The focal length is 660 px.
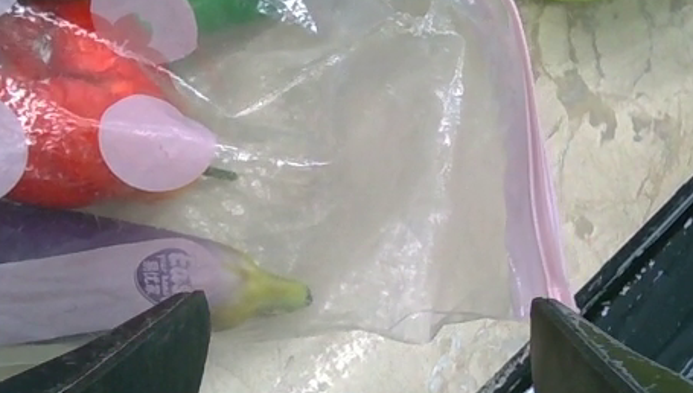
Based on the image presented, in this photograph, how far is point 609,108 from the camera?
36.5 cm

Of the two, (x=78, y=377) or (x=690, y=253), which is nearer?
(x=78, y=377)

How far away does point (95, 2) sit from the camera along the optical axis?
6.76 inches

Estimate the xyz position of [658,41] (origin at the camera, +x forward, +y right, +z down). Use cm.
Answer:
(39.5, 19.5, -9.7)

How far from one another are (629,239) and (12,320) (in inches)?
11.98

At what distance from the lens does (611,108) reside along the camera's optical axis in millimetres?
366

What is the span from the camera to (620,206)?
35.6 cm

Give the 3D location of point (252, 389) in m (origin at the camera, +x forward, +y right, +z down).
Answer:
(0.254, -0.036, 0.073)

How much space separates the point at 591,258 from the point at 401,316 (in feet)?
0.406

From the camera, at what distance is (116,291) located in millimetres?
177

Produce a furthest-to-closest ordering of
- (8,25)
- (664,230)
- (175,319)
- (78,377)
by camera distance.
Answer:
(664,230) > (8,25) > (175,319) > (78,377)

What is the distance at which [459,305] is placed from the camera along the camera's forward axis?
29.2cm

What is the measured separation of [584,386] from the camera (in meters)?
0.102

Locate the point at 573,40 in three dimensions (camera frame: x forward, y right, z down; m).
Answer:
(0.362, 0.128, -0.088)

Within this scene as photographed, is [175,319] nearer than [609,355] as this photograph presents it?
No

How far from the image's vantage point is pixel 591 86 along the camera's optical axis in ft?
1.188

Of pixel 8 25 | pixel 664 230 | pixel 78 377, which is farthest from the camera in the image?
pixel 664 230

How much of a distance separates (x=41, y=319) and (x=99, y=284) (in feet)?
0.051

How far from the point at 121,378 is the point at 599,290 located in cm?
28.8

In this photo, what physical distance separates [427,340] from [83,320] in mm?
156

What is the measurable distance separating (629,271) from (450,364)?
4.97 inches

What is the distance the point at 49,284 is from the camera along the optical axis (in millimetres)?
168
